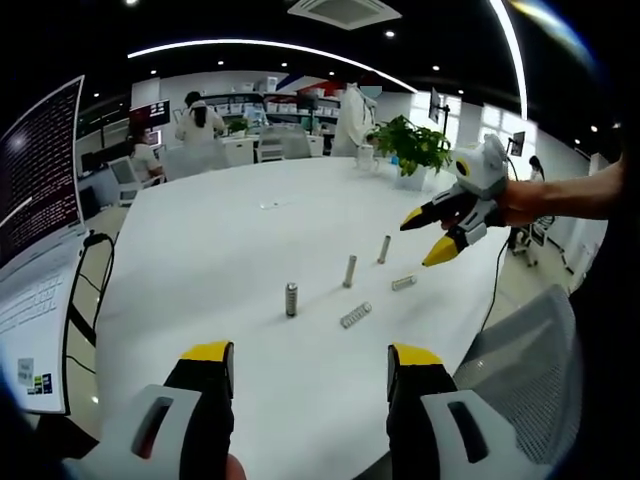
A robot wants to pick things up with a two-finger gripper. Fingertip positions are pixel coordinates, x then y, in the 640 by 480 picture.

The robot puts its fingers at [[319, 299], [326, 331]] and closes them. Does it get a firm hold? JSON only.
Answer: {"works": false, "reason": "misses"}

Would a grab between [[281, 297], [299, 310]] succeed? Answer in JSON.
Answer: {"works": true}

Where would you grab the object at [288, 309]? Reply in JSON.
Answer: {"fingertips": [[277, 302], [305, 301]]}

